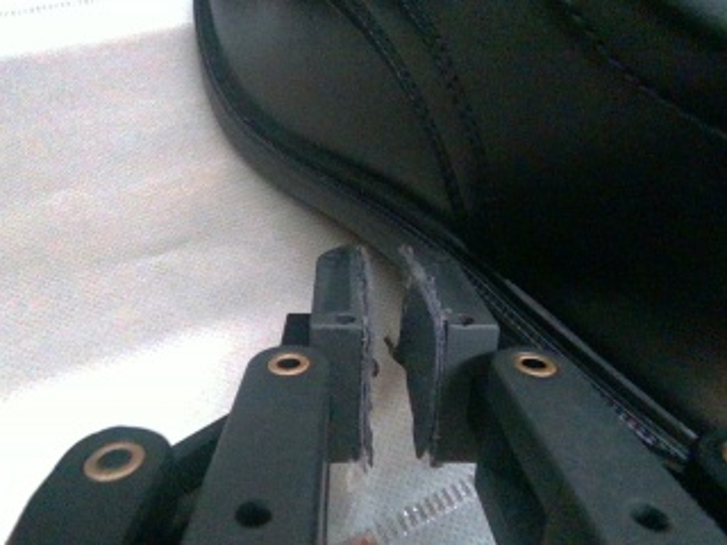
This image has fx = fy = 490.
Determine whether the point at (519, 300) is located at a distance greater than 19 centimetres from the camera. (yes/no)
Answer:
No
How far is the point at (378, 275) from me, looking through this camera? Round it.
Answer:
The point at (378, 275) sits about 13 centimetres away.
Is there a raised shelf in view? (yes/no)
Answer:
No
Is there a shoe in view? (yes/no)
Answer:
Yes
